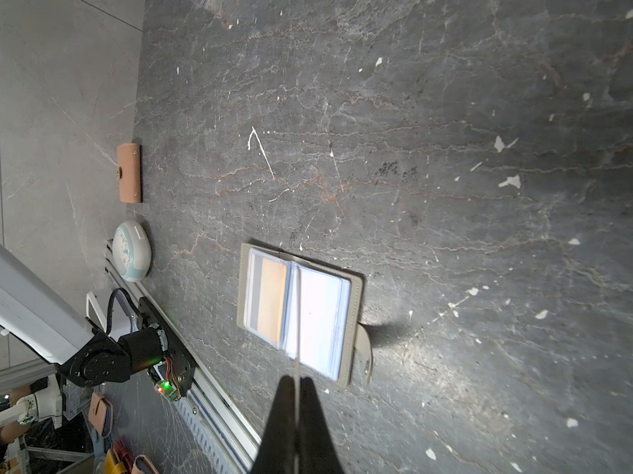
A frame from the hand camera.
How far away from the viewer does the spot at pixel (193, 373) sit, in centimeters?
Approx. 42 centimeters
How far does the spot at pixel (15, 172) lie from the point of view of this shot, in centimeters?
Approx. 45 centimeters
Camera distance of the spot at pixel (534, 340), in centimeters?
Approx. 18 centimeters
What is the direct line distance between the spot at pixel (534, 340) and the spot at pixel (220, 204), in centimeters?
Approx. 34 centimeters
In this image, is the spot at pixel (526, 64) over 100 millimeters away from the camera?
Yes
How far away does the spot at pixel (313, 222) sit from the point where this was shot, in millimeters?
Approx. 272 millimeters
